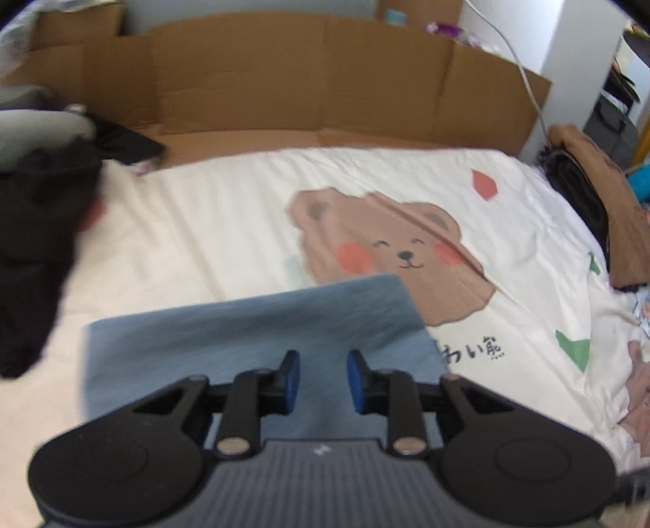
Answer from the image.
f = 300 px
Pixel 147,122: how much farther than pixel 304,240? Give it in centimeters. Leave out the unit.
13.1
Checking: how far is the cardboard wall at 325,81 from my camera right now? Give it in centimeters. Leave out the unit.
42.2
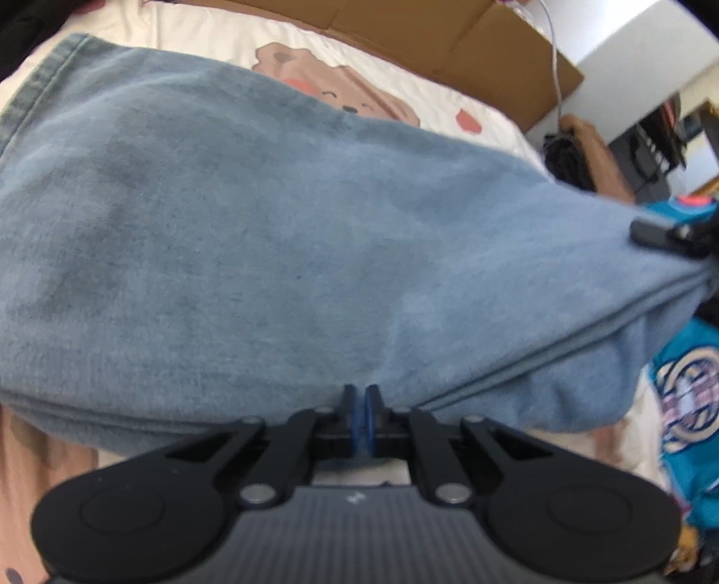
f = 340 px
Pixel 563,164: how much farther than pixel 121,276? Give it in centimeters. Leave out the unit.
35.4
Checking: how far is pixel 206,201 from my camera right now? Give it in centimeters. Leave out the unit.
15.1
